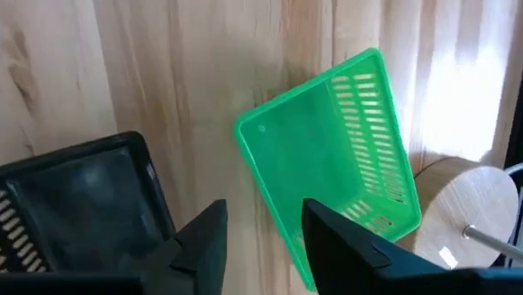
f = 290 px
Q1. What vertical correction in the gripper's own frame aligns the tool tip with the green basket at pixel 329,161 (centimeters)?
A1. It's 4.0 cm down.

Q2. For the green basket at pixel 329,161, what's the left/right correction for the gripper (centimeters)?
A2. It's 7.3 cm to the right.

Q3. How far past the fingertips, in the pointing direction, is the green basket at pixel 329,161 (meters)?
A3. About 0.161 m along the axis.

